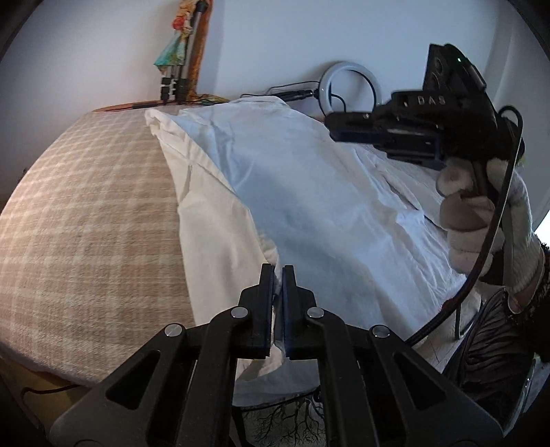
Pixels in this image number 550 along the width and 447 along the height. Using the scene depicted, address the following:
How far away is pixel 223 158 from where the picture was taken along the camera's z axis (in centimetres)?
29.1

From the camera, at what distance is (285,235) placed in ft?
0.730

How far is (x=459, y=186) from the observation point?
105mm

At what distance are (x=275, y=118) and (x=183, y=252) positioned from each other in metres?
0.410

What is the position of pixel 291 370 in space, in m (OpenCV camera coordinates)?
(0.012, 0.113, 0.135)

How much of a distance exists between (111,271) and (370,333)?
200 mm

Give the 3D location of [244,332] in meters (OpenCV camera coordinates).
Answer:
(-0.011, 0.039, 0.068)

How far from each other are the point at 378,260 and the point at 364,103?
683 mm

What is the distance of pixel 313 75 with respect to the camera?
567 millimetres

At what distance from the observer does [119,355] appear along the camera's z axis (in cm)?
10.6

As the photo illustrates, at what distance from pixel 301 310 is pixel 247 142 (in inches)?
12.71

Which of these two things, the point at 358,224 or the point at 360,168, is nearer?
the point at 358,224

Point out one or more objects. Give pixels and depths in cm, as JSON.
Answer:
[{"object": "beige checked blanket", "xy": [89, 220], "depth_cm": 17.2}]

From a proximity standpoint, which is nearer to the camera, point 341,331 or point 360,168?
point 341,331

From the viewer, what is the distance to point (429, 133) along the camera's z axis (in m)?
0.108

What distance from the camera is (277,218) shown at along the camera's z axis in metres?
0.239

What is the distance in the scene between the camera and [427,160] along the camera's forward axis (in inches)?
4.73

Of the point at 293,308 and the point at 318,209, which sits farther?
the point at 318,209
